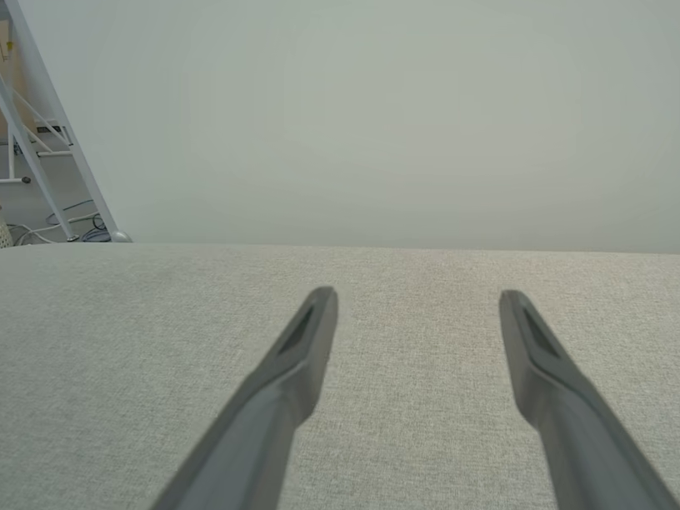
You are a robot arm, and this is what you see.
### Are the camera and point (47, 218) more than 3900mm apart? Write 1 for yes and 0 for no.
0

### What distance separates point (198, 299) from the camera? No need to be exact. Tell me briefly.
Somewhere near 418mm.

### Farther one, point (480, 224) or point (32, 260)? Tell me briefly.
Point (480, 224), I'd say.

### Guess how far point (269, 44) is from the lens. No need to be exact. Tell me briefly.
Close to 609mm.

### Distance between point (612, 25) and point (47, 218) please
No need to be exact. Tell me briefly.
Looks like 1975mm.

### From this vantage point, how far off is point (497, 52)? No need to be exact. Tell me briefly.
Around 519mm.

